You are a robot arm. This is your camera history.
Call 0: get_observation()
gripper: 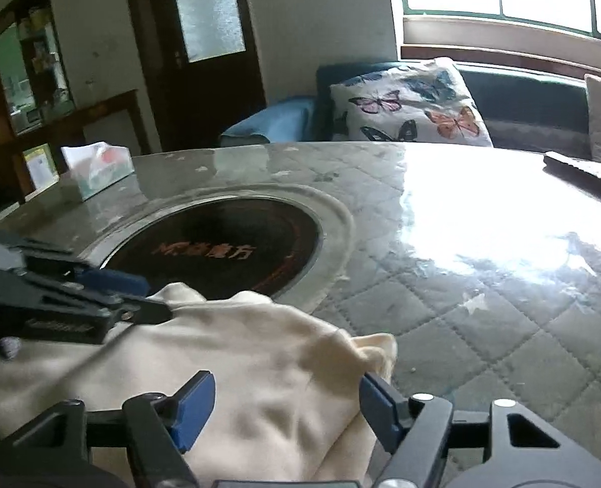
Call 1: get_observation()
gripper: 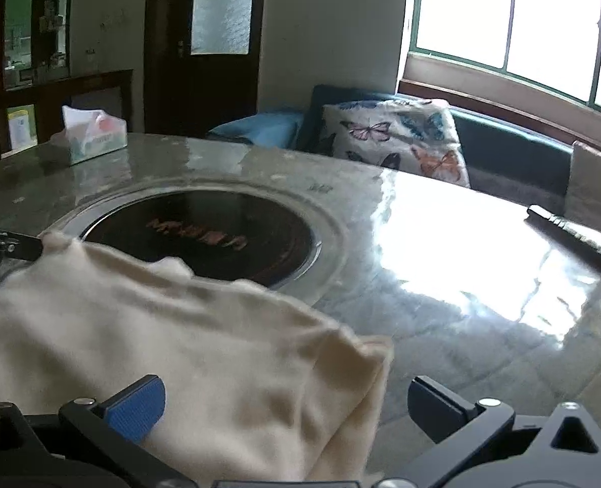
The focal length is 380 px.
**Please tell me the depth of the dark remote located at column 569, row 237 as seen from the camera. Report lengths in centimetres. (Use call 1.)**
It's about 44.2 cm away.

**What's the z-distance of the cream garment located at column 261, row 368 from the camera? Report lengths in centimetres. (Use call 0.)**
Close to 18.8 cm.

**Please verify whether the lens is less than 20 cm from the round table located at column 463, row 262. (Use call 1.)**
No

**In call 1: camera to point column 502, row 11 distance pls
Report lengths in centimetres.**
Point column 502, row 11 sits about 195.4 cm away.

